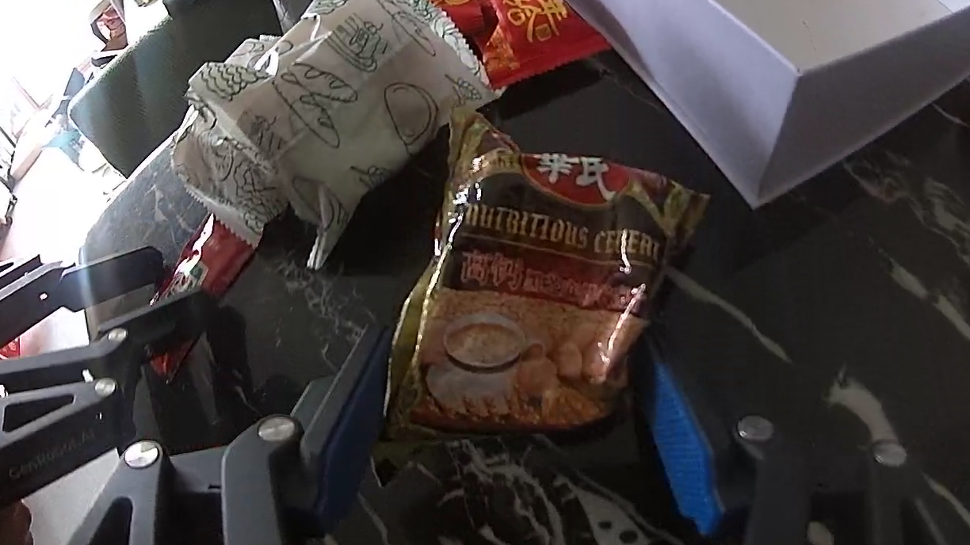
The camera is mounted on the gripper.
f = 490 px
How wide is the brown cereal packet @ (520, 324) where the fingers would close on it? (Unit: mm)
51
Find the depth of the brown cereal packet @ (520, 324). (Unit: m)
0.110
